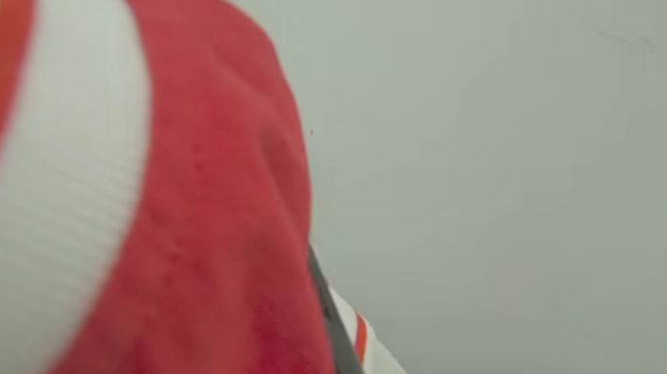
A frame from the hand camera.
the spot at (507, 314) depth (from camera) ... 725 mm.
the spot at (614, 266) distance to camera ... 720 mm.
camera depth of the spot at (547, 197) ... 692 mm.
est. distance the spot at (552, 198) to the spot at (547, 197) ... 7 mm.
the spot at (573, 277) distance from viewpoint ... 720 mm.
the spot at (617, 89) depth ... 670 mm.
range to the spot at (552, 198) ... 693 mm.
